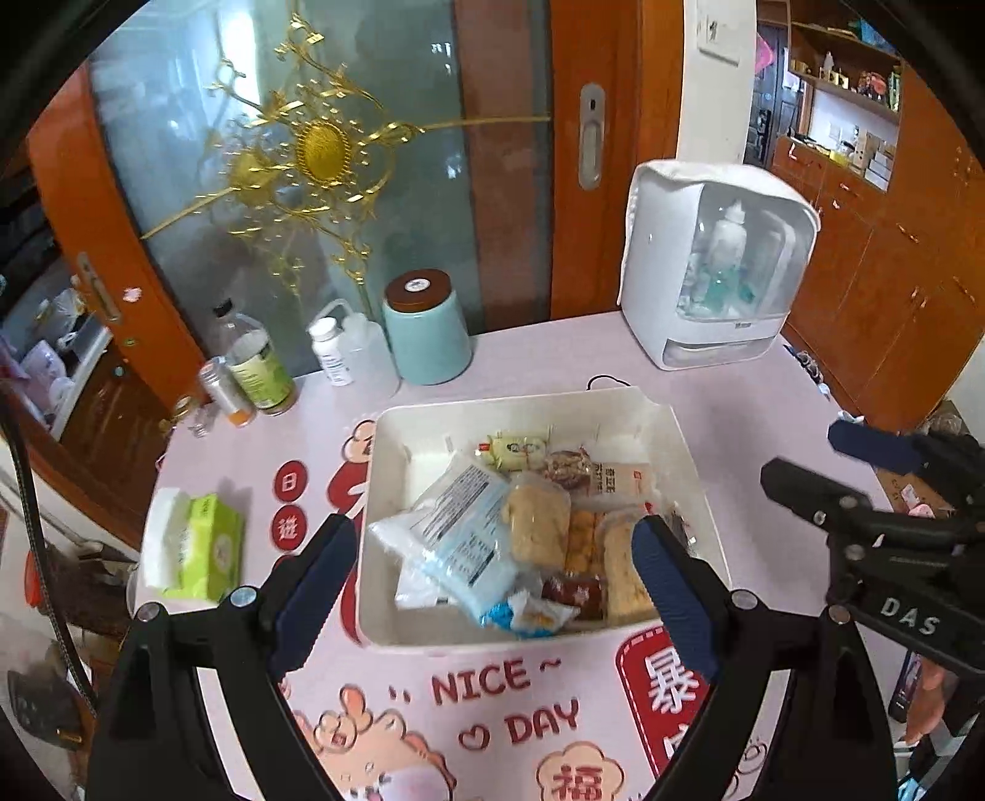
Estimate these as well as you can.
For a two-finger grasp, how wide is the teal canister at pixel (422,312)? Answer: 10.0 centimeters
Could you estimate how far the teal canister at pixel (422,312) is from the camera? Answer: 44.7 centimeters
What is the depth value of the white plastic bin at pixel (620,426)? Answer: 44.0 centimeters
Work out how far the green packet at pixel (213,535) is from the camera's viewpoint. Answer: 33.9 centimeters
